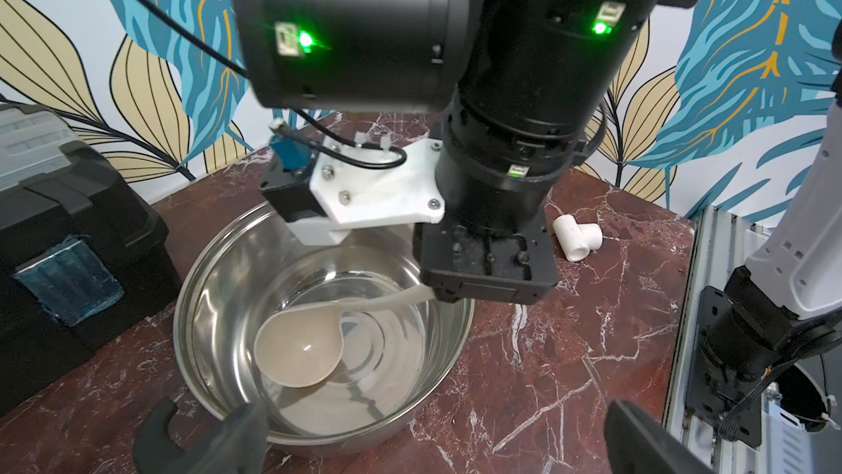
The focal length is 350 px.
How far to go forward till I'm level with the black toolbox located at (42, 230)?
7.5 in
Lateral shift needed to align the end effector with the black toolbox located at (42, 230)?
left 12.6 in
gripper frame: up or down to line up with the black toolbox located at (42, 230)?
down
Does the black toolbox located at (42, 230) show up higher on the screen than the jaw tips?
yes
